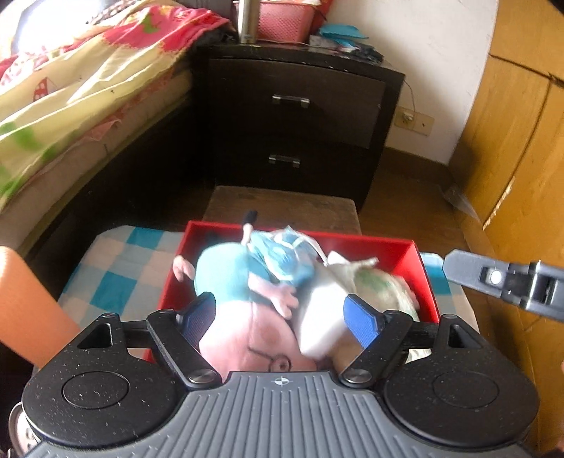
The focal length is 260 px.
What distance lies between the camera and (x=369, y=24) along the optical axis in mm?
680

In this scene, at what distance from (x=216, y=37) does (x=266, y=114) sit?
28.5cm

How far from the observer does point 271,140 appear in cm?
69.4

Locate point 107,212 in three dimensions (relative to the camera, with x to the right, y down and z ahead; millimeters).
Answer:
(-306, -46, 389)

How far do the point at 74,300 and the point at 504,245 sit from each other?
101.0 cm

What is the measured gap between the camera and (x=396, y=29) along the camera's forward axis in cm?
67.0

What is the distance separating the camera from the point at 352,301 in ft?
0.409

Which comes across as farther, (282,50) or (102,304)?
(282,50)

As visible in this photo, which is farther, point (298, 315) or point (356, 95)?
point (356, 95)

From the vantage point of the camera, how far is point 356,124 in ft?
2.000

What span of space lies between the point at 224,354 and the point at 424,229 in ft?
2.857

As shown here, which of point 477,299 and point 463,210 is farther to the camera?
point 463,210

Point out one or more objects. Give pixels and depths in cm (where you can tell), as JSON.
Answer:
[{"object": "pink plush", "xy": [243, 338], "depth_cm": 18.2}, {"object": "plush toys", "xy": [254, 289], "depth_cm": 21.4}, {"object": "blue checked cloth", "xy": [116, 268], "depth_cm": 31.0}, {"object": "wardrobe", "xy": [522, 134]}, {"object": "red box", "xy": [416, 261], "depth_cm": 28.9}, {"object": "bedspread", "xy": [63, 88]}]

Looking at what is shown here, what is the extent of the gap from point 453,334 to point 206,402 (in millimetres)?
86

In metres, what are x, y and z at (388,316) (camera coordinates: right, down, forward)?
(0.043, 0.031, 0.096)

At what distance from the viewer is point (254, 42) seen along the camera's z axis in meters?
0.572

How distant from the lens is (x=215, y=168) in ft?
2.592

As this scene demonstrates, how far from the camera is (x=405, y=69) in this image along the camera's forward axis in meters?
0.776
